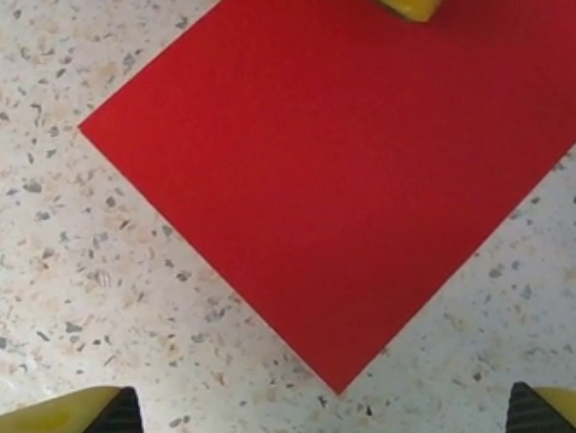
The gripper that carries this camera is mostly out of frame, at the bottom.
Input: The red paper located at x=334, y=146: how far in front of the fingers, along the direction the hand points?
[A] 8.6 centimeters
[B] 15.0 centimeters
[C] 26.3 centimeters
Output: [A] 8.6 centimeters
